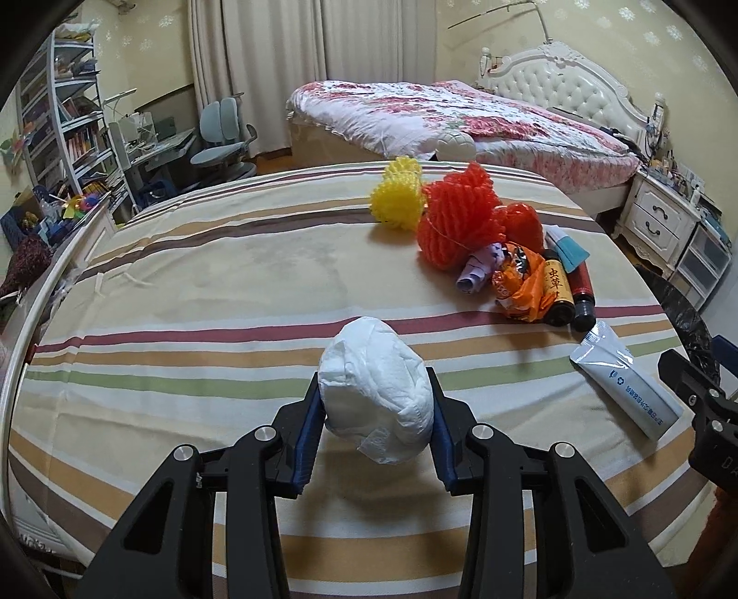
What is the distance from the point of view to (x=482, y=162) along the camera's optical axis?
0.607 m

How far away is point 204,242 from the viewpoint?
0.264m

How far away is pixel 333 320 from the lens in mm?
182

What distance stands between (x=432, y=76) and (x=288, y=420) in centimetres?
359.6

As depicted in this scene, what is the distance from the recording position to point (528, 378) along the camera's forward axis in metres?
0.145

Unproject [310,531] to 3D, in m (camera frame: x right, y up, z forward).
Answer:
(-0.028, -0.101, 0.097)

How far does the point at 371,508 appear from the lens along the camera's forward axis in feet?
0.346

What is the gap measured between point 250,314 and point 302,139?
1928 millimetres

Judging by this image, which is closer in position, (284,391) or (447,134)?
(284,391)

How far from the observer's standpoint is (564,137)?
2.492ft

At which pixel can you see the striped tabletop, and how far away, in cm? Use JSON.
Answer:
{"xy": [185, 286], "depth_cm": 21.5}

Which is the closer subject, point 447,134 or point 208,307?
point 208,307

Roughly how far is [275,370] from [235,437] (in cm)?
4.7

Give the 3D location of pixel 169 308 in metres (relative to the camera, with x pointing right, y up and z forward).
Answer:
(-0.174, 0.001, 0.197)

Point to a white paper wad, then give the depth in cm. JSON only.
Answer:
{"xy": [377, 392], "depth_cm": 8.2}

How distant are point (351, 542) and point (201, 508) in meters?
0.076

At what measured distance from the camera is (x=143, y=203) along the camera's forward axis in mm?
1320

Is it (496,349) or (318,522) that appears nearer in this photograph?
(318,522)

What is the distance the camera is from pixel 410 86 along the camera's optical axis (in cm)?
169.4
